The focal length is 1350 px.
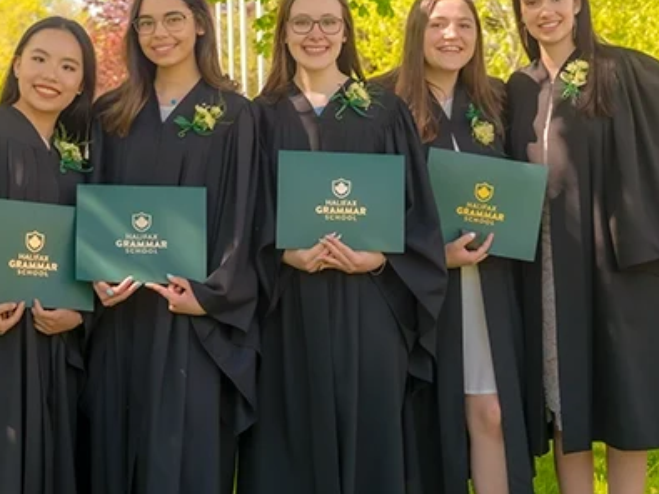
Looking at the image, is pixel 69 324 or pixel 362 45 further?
pixel 362 45

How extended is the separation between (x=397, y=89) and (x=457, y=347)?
3.14 feet

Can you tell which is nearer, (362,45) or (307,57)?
(307,57)

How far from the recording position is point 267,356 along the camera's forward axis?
15.3 feet

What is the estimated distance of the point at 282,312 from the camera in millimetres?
4666

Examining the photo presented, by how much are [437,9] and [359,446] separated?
62.0 inches

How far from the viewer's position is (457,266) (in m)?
4.74

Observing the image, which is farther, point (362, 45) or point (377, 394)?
point (362, 45)

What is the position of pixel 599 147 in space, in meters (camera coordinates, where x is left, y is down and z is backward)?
(-0.99, -0.36, -4.93)

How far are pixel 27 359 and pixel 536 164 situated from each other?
1.90 metres

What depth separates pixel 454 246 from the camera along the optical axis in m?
4.70

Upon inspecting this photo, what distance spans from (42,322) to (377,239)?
1139 millimetres

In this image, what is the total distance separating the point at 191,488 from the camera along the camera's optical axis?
14.8 ft

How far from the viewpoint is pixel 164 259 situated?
175 inches

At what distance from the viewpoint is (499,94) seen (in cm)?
506

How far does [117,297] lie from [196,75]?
2.72 ft

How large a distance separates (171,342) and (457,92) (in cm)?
140

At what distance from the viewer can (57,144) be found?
454 cm

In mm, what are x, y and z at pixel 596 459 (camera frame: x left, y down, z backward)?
(-1544, 1230, -7749)

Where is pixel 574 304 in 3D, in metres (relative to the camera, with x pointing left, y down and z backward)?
(-0.90, 0.21, -4.90)

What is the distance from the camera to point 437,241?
464 centimetres
